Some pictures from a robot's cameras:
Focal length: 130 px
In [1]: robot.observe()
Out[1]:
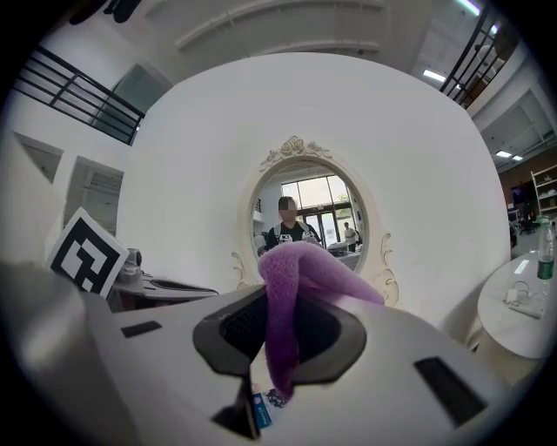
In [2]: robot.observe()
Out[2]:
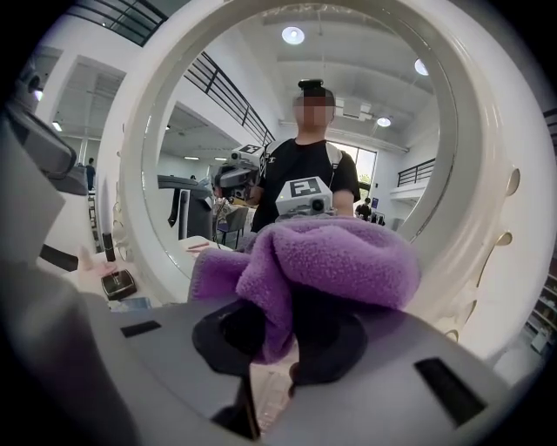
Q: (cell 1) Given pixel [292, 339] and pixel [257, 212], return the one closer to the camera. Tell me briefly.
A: Going with pixel [292, 339].
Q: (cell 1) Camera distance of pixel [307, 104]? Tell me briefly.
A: Roughly 52 cm.
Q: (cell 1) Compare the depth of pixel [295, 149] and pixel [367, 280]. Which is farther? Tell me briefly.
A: I think pixel [295, 149].
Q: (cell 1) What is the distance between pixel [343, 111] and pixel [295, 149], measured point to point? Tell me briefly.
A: I'd say 33 cm.
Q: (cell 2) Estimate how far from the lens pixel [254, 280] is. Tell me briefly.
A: 8 cm or so.
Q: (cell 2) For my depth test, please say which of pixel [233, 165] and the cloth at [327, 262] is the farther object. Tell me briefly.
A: Pixel [233, 165].
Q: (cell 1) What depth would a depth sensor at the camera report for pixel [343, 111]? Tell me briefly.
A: Depth: 48 cm.
